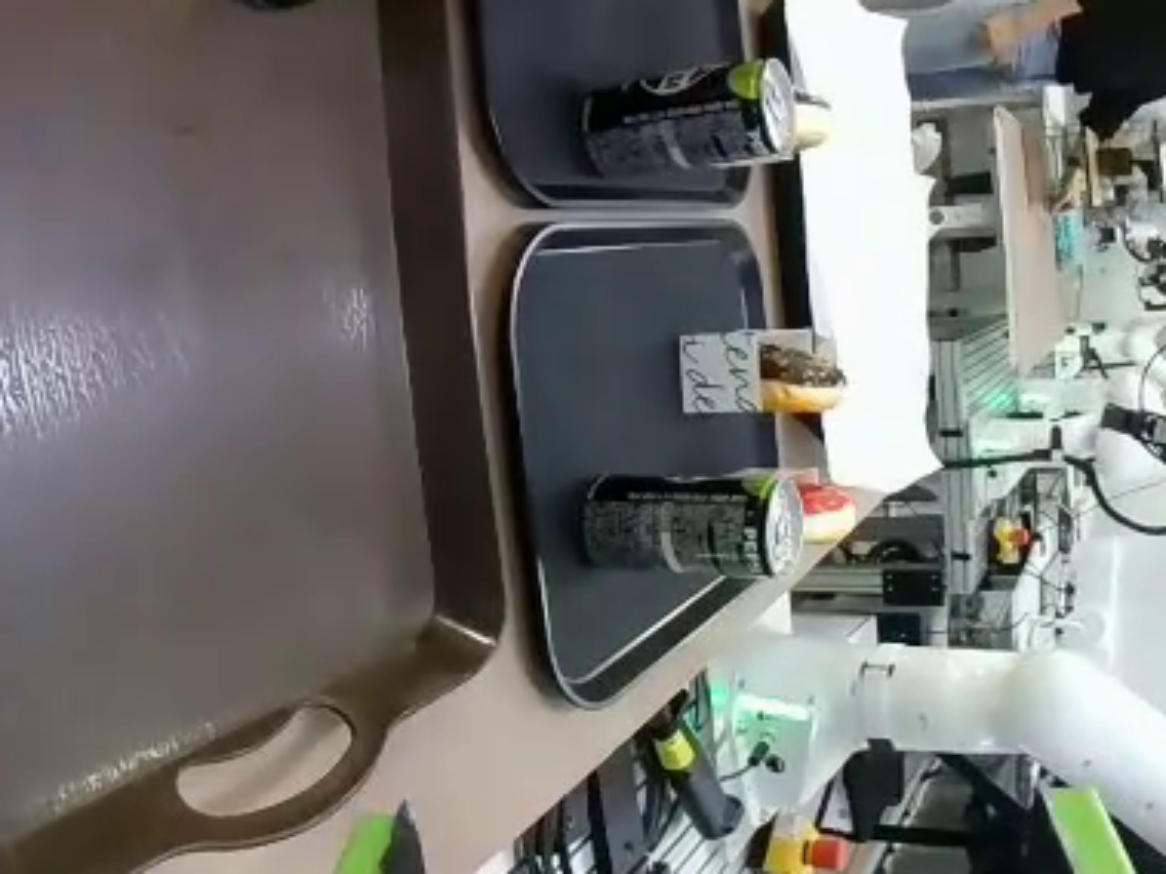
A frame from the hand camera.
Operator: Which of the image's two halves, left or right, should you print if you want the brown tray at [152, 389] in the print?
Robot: Left
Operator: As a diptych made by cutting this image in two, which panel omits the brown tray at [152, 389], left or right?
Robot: Right
